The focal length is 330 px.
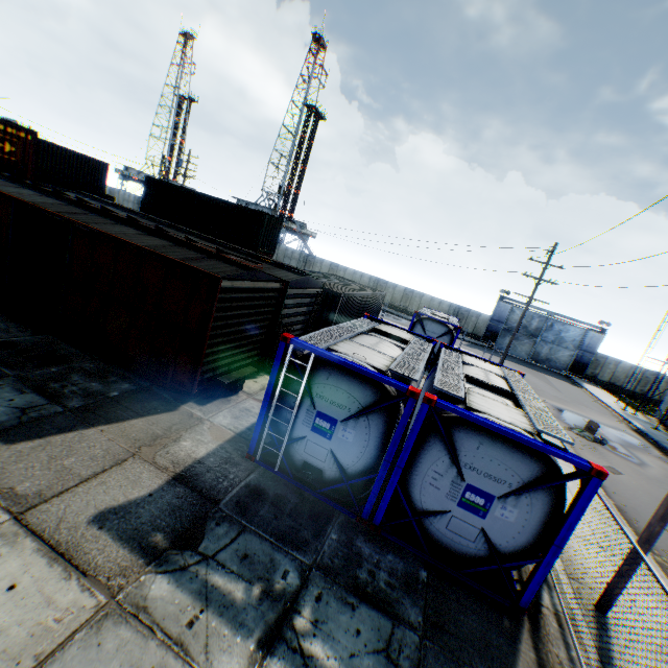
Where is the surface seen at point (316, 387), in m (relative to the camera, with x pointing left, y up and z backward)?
(0.35, -1.10, -6.83)

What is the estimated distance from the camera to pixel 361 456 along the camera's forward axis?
6699mm

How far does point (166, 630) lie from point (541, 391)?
91.6 ft

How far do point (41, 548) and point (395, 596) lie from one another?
5245mm

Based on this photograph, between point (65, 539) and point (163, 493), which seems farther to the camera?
point (163, 493)

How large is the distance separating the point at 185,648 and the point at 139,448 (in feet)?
12.6

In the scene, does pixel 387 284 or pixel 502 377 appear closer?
pixel 502 377

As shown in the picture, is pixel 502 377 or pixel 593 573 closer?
pixel 593 573

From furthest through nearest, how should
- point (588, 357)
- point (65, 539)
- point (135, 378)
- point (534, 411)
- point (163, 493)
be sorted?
point (588, 357) → point (135, 378) → point (534, 411) → point (163, 493) → point (65, 539)

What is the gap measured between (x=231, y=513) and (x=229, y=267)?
585cm

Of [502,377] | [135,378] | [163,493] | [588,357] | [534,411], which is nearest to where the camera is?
[163,493]

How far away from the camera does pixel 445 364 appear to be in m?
9.14

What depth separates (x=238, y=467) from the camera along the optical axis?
7.20 m

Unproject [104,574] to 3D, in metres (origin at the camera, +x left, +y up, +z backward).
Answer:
(3.06, -3.21, -4.46)

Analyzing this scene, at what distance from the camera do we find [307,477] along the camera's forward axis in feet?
23.4

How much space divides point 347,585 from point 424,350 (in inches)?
254

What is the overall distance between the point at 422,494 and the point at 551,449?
2.38 m

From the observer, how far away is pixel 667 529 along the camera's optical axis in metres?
11.0

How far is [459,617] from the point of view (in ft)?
18.0

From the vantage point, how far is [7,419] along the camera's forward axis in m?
6.46

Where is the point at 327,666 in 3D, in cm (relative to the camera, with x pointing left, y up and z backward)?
(9, -425, -427)

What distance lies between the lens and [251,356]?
36.0 ft

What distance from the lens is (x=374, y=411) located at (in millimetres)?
6535
